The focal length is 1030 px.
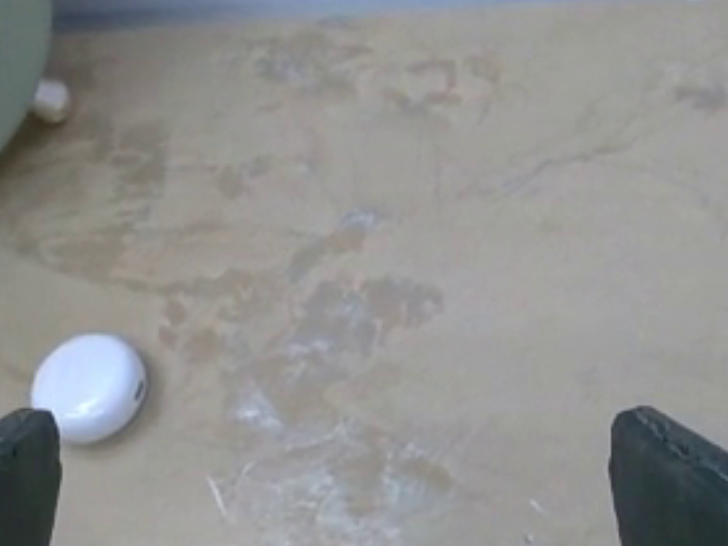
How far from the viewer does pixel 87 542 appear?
0.398 metres

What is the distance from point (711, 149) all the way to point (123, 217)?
275 mm

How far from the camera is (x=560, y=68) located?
490 millimetres

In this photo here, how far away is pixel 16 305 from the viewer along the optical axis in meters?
0.485

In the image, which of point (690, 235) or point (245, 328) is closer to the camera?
point (690, 235)

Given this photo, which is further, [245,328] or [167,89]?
[167,89]

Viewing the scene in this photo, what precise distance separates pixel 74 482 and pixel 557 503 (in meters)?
0.197

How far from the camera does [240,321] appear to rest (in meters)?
0.446

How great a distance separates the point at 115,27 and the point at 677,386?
39.5 centimetres

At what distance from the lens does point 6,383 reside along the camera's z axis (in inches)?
18.03

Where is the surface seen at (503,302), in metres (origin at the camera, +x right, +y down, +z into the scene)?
(0.056, 0.013, 0.418)

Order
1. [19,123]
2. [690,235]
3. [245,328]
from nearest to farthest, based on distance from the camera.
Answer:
[690,235]
[245,328]
[19,123]

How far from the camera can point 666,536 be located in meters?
0.126

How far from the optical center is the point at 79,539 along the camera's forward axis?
15.73 inches

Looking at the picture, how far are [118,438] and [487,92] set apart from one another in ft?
0.769

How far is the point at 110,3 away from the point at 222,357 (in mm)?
293

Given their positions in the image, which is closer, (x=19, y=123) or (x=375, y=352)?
(x=375, y=352)

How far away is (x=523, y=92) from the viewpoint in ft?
1.598

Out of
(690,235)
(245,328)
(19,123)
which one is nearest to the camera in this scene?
(690,235)

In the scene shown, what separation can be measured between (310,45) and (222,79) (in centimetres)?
5.0

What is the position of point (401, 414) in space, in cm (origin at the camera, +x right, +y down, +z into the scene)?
(1.4, 5.6, 39.8)

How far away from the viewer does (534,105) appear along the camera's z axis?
480mm

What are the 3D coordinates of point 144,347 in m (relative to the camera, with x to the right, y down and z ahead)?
(-0.098, 0.033, 0.451)
